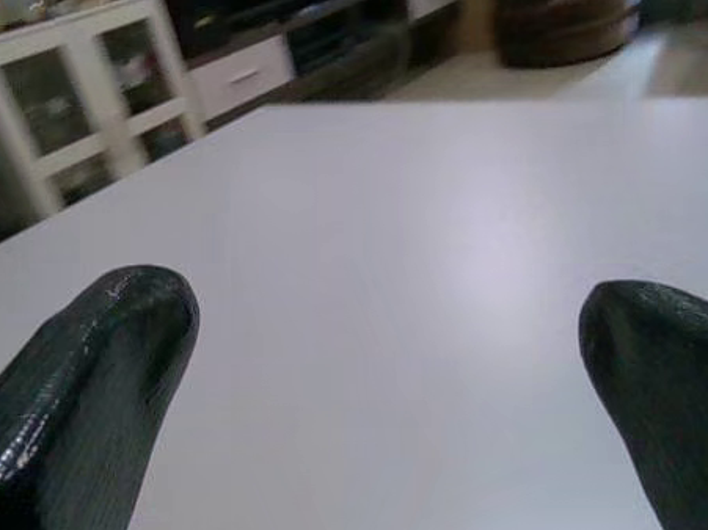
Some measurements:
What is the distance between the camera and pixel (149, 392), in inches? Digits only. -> 3.4
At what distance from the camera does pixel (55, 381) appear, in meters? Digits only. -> 0.066
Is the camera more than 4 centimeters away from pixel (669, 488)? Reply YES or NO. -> YES
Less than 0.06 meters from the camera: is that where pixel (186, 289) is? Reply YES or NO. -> NO
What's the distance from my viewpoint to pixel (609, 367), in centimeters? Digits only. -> 9.6
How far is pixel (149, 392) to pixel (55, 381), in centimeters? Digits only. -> 2.1
